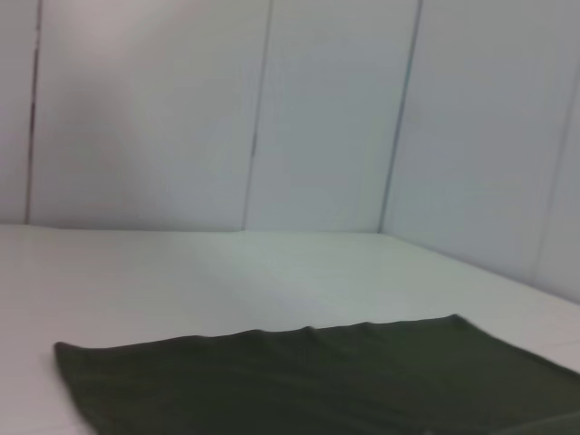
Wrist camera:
Estimate the real-world distance between the spot at pixel (300, 21) and the spot at pixel (468, 88). (in inches) Answer in a sentence.
Between the spot at pixel (300, 21) and the spot at pixel (468, 88), the distance is 14.3 in.
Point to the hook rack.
This photo doesn't show any hook rack.
Please determine how far apart the spot at pixel (162, 391) and the spot at pixel (153, 355) are. (in inches) Answer in a sentence.
The vector from the spot at pixel (162, 391) to the spot at pixel (153, 355) has a length of 2.6 in.
